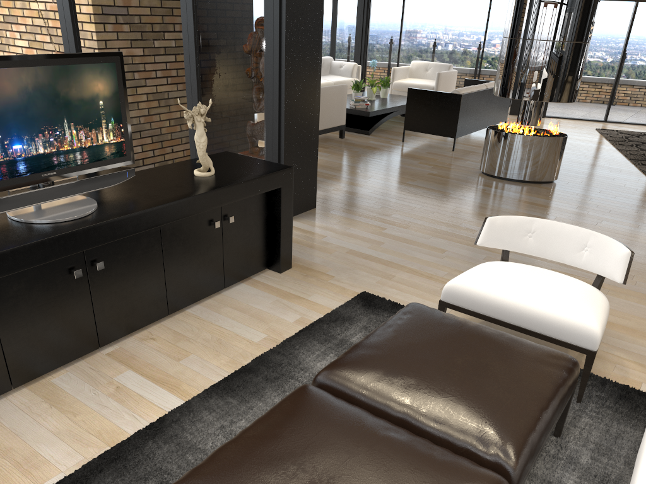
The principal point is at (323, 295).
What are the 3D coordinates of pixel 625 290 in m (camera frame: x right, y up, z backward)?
(2.14, 0.03, -3.94)

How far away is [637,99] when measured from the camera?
33.5 ft

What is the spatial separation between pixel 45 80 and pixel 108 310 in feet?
3.73

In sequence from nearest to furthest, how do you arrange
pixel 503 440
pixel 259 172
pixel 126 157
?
1. pixel 503 440
2. pixel 126 157
3. pixel 259 172

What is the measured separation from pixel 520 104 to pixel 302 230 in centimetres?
326

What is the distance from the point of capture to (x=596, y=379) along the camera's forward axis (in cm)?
291

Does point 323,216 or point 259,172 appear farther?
point 323,216

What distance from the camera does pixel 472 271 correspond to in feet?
10.0

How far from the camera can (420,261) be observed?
4248 millimetres

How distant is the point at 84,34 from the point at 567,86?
487 centimetres

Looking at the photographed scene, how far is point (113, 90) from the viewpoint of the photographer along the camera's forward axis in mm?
2805

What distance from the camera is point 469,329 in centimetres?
241

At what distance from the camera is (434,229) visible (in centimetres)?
490

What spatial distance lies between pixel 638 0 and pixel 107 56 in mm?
10157

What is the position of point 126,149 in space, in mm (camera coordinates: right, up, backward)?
(-1047, 777, -2968)

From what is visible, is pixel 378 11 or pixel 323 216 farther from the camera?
pixel 378 11

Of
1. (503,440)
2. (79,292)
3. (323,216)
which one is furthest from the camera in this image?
(323,216)

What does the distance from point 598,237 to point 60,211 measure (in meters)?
2.76

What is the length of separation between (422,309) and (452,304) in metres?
0.46

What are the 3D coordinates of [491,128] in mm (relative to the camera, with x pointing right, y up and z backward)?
(1952, 1935, -6467)

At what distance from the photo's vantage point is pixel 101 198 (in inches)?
116

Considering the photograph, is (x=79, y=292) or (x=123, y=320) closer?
(x=79, y=292)

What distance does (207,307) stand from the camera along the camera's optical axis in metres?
3.46
